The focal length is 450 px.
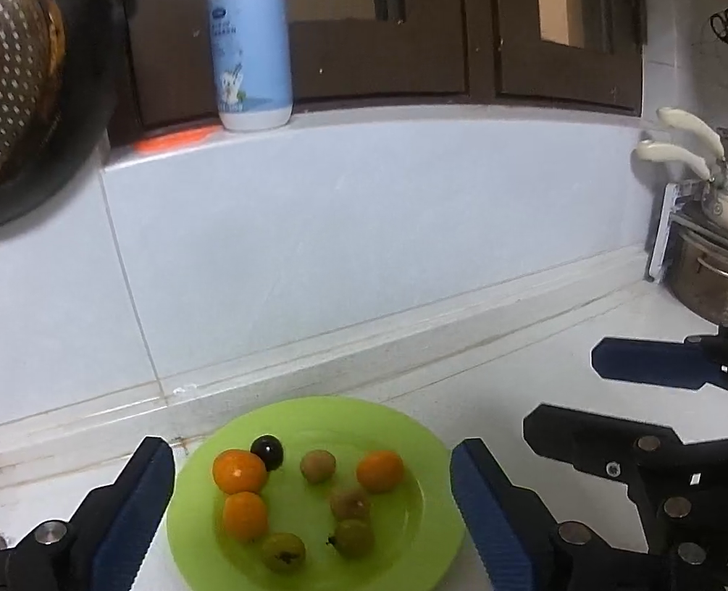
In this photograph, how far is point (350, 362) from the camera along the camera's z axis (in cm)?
41.5

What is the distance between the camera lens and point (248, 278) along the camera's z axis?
34.8 cm

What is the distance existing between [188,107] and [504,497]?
0.360 meters

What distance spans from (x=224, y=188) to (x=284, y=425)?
0.663 ft

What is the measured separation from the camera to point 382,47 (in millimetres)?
384

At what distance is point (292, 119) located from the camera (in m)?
0.347

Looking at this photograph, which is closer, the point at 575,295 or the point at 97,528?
the point at 97,528

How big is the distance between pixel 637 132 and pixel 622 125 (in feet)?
0.133

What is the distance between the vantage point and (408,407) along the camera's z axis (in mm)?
406

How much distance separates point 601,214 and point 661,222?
0.147m

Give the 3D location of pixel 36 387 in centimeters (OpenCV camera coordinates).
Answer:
(-27.2, 7.4, 29.2)

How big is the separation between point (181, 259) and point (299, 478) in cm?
19.3

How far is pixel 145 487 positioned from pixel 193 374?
0.952 feet

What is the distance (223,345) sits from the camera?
1.187 ft

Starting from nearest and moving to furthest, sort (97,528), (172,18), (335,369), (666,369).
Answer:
1. (97,528)
2. (666,369)
3. (172,18)
4. (335,369)

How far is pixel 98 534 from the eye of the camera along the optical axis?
0.065 meters

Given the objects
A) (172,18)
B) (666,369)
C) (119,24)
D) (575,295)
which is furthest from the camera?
(575,295)

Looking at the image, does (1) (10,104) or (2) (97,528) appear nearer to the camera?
(2) (97,528)

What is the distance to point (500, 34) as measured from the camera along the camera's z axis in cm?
42.9

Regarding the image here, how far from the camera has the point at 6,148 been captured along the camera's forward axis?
0.189 metres

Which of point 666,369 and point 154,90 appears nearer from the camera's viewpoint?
point 666,369

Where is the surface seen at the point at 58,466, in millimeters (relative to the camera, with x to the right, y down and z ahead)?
(-275, 153, 311)

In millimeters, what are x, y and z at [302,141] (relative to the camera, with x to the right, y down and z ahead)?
(-44, -117, 321)
